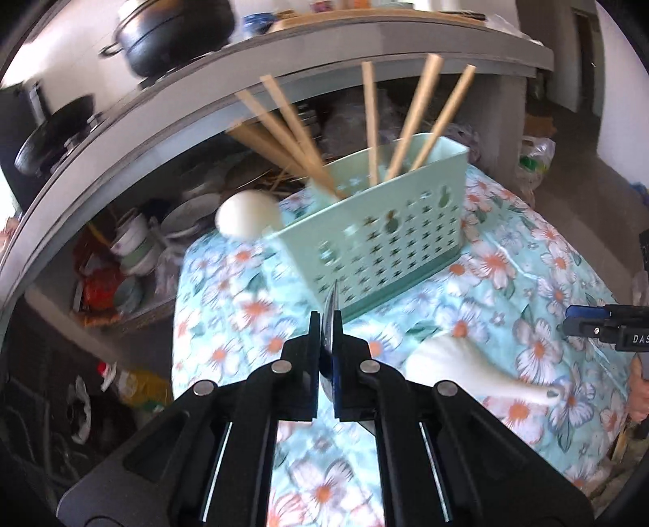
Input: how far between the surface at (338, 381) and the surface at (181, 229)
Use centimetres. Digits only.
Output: 62.8
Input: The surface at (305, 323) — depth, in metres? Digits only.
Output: 0.273
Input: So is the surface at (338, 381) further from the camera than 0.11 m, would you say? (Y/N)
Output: N
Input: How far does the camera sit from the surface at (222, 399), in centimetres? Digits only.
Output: 6.7
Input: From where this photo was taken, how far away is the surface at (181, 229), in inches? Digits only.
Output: 22.2
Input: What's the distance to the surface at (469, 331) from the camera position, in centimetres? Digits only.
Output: 21.1
